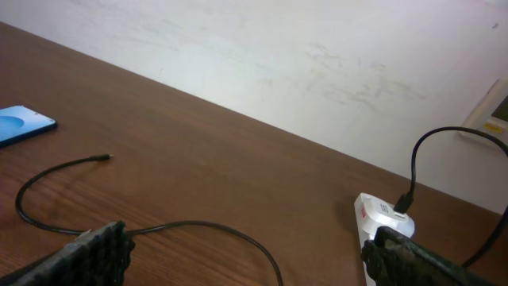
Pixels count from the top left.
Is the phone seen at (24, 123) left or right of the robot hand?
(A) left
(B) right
A
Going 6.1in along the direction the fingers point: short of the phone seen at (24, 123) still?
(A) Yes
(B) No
A
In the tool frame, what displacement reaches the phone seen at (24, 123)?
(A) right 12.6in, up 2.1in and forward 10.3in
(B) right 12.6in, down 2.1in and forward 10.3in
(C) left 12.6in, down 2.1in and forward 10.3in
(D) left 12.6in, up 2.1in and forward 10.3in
C
